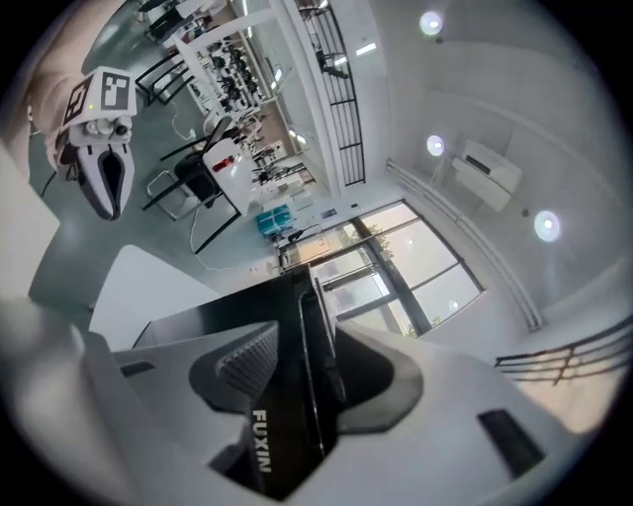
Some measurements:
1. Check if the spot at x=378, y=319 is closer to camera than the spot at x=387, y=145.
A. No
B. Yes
B
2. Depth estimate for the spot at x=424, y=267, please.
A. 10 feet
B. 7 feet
A
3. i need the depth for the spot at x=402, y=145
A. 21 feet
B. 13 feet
B
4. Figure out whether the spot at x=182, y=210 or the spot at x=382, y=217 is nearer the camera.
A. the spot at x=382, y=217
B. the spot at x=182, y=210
B
